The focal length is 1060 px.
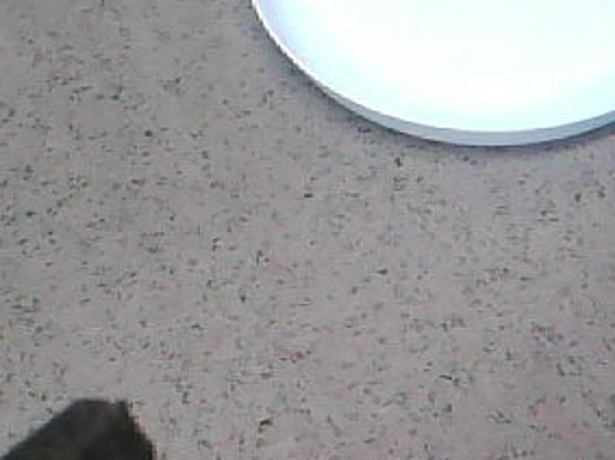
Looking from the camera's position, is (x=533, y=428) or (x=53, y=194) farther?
(x=53, y=194)

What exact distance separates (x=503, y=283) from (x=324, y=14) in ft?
0.420

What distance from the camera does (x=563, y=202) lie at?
1.126 feet

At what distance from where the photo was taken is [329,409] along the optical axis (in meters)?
0.314

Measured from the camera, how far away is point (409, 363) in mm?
319

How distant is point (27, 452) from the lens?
101 millimetres

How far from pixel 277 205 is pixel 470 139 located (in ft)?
0.222

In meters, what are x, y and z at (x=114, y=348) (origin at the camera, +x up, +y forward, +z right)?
(-0.036, 0.335, -0.059)

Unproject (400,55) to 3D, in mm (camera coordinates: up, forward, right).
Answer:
(63, 380, 33)

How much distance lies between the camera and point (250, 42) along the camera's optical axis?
1.306ft

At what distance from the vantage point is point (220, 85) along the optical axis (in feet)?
1.275

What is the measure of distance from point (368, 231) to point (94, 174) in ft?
0.321

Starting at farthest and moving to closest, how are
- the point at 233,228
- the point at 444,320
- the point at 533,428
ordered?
1. the point at 233,228
2. the point at 444,320
3. the point at 533,428

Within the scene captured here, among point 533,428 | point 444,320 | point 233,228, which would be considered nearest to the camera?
point 533,428

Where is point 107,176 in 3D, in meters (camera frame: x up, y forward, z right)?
(0.018, 0.372, -0.068)

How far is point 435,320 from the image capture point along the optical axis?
326mm

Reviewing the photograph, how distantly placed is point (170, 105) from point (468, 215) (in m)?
0.116

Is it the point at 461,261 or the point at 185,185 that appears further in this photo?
the point at 185,185

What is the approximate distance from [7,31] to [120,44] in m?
0.045

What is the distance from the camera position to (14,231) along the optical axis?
36.4 cm

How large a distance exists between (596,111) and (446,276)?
76 mm

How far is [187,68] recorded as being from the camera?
1.297ft
